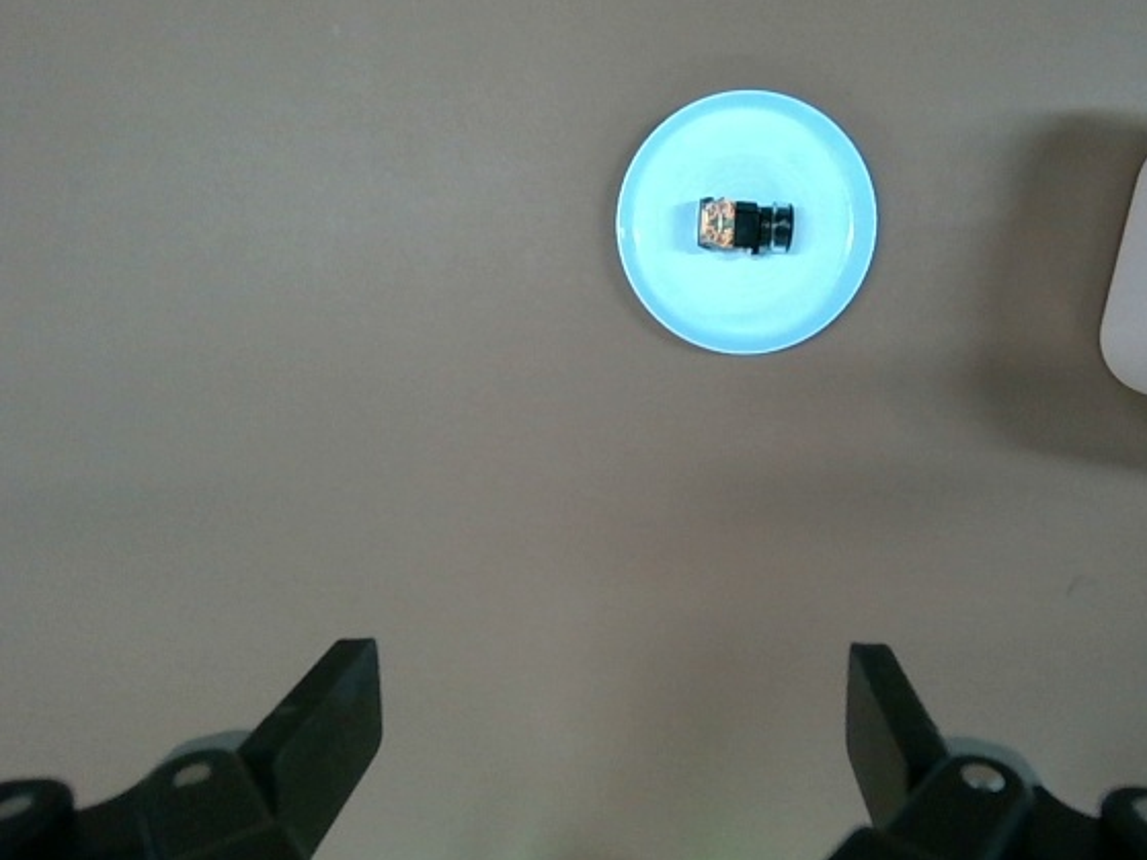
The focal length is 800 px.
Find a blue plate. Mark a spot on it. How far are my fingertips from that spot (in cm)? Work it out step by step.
Where the fingertips would meet: at (613, 687), depth ≈ 16.4 cm
Blue plate: at (760, 146), depth ≈ 57.2 cm
Ahead = object depth − fingertip depth = 57.2 − 16.4 = 40.8 cm
Right of the fingertips ≈ 8.0 cm
Down from the fingertips ≈ -23.5 cm
Straight-line distance = √(ahead² + right² + down²) = √(40.8² + 8.0² + (-23.5)²) = 47.8 cm
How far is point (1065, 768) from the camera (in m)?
0.66
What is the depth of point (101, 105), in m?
0.57
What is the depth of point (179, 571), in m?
0.62
